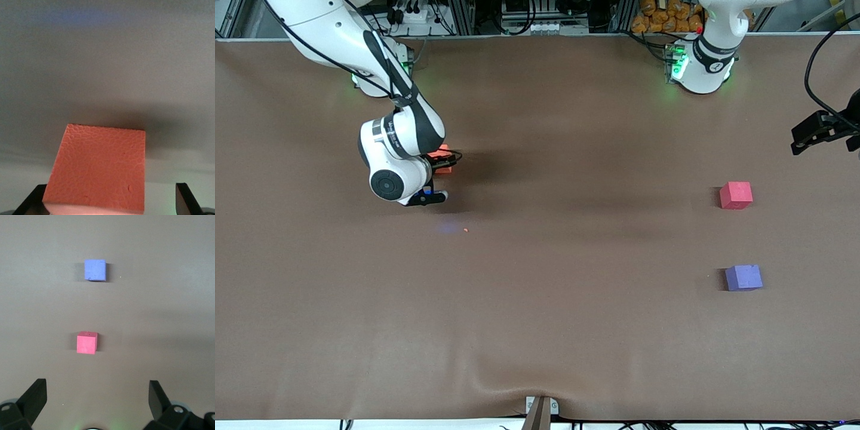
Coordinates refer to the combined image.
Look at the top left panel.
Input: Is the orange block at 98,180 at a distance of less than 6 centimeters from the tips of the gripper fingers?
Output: yes
